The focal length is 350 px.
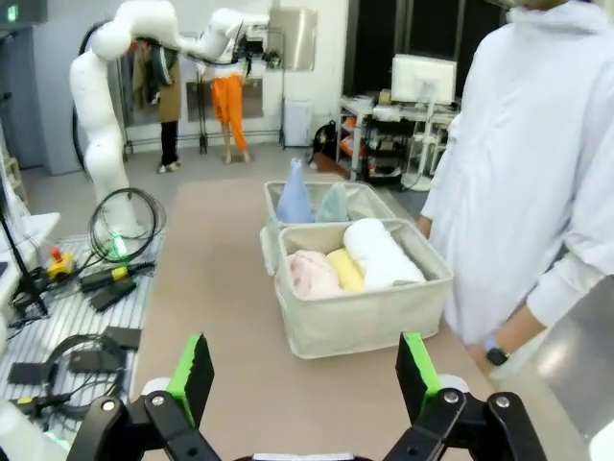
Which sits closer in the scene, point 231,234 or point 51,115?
point 231,234

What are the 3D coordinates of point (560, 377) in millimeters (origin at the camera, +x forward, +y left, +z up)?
(1452, -1405, -773)

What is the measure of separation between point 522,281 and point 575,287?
10.7 cm

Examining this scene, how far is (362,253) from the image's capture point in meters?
0.634

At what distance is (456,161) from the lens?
0.674m

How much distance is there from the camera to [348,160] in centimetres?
388.7

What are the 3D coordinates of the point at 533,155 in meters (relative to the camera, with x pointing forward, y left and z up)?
(0.475, -0.371, 0.137)

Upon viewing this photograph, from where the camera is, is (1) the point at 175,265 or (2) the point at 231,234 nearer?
(1) the point at 175,265

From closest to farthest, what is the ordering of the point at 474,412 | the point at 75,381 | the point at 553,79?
1. the point at 474,412
2. the point at 553,79
3. the point at 75,381

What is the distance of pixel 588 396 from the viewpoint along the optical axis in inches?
51.81

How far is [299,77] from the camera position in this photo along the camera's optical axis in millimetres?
4140

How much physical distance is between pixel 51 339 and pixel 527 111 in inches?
45.95

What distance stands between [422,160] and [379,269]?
2874mm

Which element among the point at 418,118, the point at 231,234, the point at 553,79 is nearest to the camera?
the point at 553,79

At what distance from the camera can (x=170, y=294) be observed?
696 mm

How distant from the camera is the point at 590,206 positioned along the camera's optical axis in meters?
0.395

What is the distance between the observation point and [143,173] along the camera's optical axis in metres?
3.627

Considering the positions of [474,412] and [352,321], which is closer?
[474,412]

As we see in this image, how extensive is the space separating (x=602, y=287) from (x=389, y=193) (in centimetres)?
220.3

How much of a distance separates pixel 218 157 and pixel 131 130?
1215 millimetres

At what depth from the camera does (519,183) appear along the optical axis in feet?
1.674

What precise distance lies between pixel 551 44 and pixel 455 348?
571 mm

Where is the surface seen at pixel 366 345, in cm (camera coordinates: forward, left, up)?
(58.1, -10.3, -18.6)
